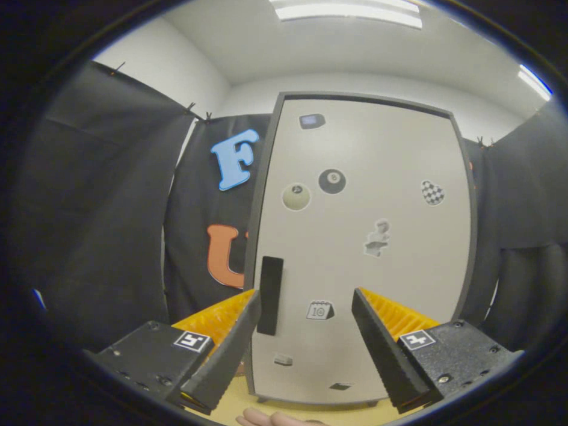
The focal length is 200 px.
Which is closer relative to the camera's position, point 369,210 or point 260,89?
point 369,210

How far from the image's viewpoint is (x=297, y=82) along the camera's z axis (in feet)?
4.961

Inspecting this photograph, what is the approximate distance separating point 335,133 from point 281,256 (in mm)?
258

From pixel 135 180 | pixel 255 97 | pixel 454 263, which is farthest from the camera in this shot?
pixel 255 97

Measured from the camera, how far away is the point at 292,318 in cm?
26.9

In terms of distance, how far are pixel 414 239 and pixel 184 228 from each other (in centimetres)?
119.3

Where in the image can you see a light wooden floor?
(238, 402)

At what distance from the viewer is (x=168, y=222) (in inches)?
46.05

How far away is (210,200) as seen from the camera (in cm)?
108.6

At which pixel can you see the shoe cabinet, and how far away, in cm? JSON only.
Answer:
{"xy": [362, 249], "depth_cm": 26.8}

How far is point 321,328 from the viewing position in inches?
10.07

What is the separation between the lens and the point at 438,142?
0.264m

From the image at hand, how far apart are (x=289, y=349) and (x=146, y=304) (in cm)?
120.0

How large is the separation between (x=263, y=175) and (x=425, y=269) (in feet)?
1.056

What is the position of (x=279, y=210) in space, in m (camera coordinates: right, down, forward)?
(-0.007, -0.005, 0.312)

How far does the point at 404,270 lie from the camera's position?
24.4 centimetres

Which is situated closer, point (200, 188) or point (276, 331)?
point (276, 331)

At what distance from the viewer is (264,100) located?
1.555m

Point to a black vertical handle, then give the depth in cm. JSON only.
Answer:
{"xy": [271, 295], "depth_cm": 27.3}

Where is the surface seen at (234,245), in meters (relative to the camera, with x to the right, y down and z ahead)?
(-0.256, 0.192, 0.987)
